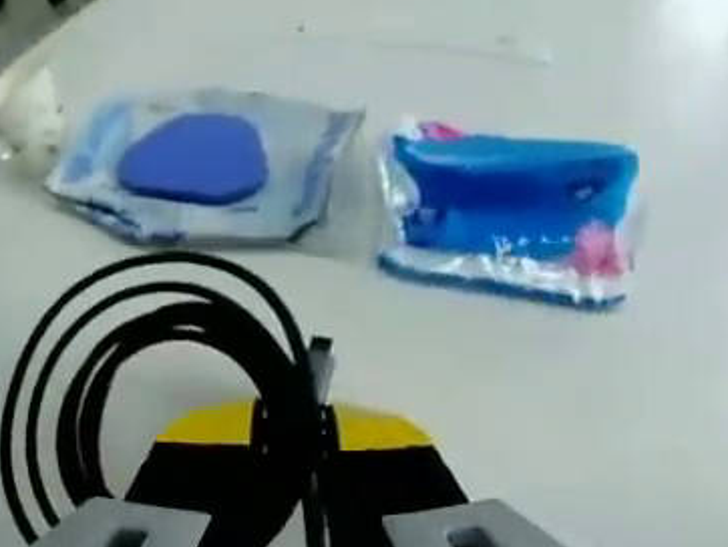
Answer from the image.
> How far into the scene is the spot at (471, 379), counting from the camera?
17 cm
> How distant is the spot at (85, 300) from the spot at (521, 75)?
34 cm
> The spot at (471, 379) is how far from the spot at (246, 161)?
17 cm
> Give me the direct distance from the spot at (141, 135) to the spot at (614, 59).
41 cm
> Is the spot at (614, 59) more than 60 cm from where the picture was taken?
nope
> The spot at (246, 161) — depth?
24 cm
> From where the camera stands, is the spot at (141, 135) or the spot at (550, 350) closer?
the spot at (550, 350)
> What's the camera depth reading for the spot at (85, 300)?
20 cm
